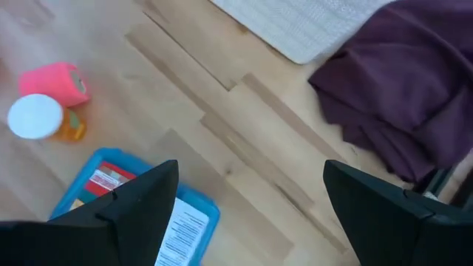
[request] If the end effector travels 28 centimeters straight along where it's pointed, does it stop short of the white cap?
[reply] no
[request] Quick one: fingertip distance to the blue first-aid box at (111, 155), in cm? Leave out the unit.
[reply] 20.5
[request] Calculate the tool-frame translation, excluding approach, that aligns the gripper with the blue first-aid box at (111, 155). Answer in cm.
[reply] left 14.4, then down 5.6
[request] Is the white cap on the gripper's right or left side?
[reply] left
